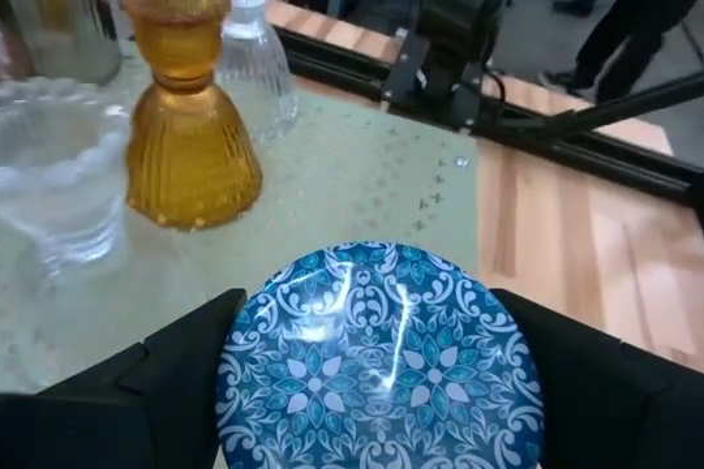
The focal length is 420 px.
- Please report the distance between the fingertips and the blue holder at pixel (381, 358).
- 1.0 inches
